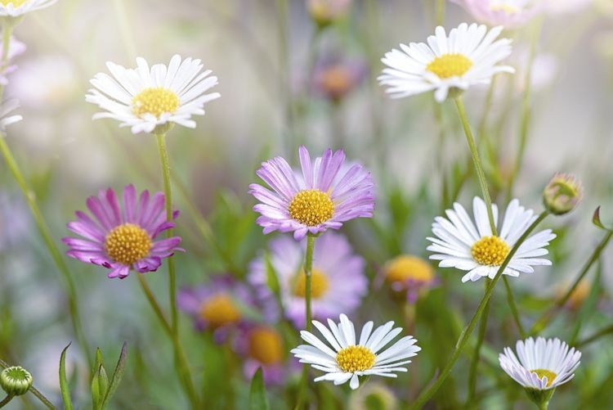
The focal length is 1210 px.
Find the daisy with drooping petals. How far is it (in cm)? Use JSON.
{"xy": [446, 62], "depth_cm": 19.3}
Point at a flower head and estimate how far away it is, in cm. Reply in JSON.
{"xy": [154, 94], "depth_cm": 19.5}
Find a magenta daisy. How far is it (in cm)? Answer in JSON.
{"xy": [311, 194], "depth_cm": 20.0}
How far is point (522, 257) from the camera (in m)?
0.193
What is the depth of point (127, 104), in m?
0.196
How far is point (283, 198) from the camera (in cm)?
20.1
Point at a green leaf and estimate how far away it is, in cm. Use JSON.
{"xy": [116, 376], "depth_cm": 19.2}
